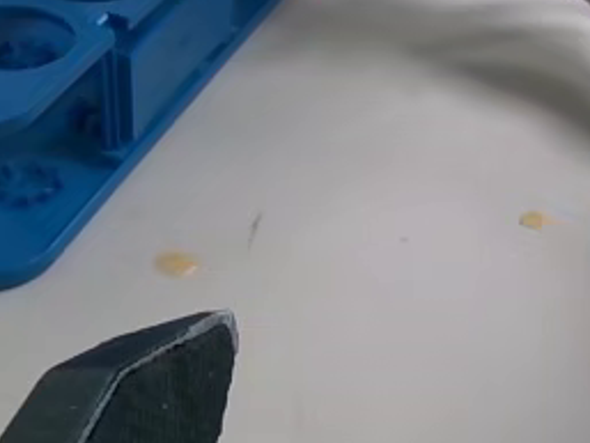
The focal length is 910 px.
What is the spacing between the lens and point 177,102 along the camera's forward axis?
0.911 feet

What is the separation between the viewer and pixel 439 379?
20.3cm

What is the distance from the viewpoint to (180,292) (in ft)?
0.732

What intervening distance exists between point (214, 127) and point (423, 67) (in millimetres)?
81

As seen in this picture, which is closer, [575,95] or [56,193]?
[56,193]

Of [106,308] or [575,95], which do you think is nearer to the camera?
[106,308]

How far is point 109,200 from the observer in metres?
0.248

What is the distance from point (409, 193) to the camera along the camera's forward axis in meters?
0.259

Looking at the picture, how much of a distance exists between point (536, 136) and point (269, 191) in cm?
9.1

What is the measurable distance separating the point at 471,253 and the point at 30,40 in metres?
0.119

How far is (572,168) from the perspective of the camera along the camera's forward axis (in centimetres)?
27.4

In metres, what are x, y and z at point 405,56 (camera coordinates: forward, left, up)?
(0.320, -0.039, 0.058)

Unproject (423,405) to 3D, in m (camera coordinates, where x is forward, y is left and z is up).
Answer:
(0.197, -0.028, -0.040)

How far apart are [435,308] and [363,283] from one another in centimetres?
1.9

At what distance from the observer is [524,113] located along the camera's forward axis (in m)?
0.298

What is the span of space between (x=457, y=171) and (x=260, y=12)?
3.96 inches

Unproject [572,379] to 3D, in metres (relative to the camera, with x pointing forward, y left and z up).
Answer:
(0.205, -0.065, -0.037)

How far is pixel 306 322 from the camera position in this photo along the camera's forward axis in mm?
217

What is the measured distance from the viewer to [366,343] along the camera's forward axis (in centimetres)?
21.2
